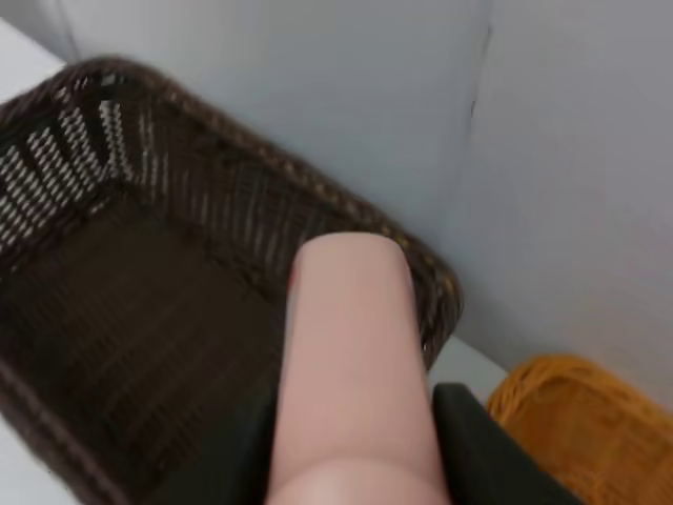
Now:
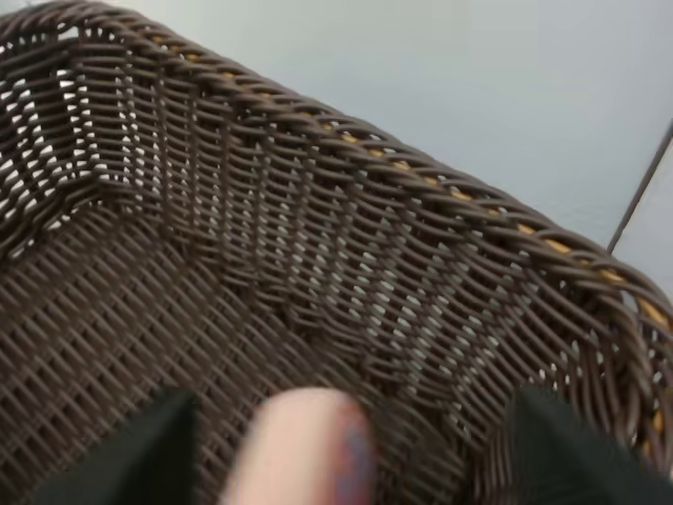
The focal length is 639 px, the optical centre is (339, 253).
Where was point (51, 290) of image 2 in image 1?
[91, 256]
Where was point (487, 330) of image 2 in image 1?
hidden
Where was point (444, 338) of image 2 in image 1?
hidden
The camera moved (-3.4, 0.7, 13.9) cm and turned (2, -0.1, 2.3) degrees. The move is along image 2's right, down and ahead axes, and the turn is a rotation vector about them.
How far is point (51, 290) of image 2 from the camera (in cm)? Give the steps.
In image 1: (91, 256)
Lens distortion: small
Without the rotation = (91, 256) rotated by (-2, 0.1, -2.3) degrees = (93, 288)
Shift in x = 93 - 51 = 42 px
Pixels from centre = 93 - 339 = -246 px
Depth = (focal length · move right - pixels from centre · move ahead) / shift = (639 · (-3.4) - (-246) · 13.9) / 42 = (-2172.6 - (-3419.4)) / 42 = 1246.8 / 42 = 29.7 cm
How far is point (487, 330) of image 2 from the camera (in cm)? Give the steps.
In image 1: hidden, so can't triangulate
Estimated depth ≈ 23.3 cm
